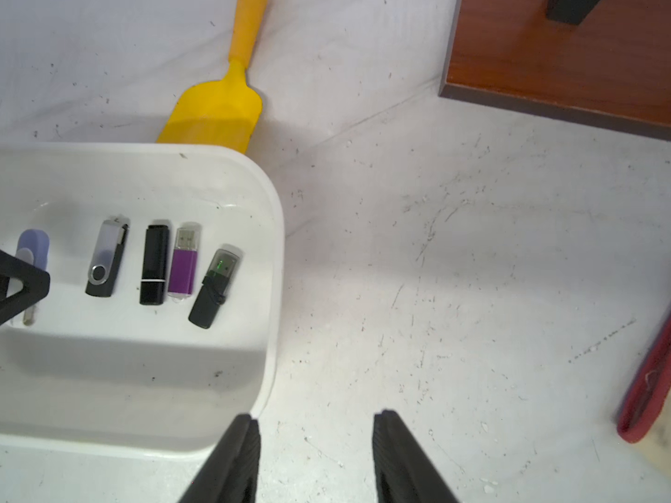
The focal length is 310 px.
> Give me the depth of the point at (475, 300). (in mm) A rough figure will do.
235
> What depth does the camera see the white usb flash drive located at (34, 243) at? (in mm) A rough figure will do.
202
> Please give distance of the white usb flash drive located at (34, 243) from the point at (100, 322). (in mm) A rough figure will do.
69
